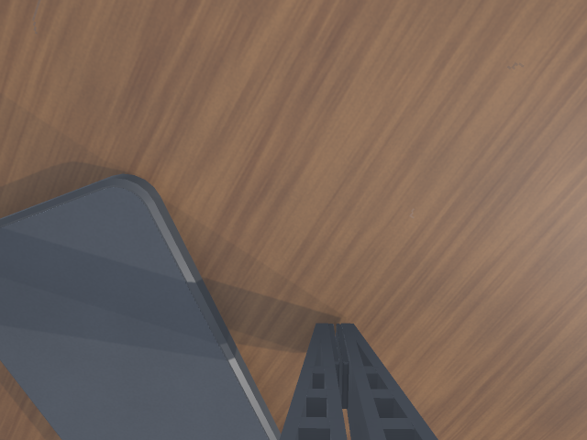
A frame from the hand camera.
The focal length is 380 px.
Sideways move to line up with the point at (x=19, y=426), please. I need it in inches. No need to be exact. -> Roughly 4 in left.
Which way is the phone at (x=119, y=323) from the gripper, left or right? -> Looks like left.
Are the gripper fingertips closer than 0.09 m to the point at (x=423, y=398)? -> Yes
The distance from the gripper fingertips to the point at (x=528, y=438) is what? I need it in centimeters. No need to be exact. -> I estimate 8 cm.
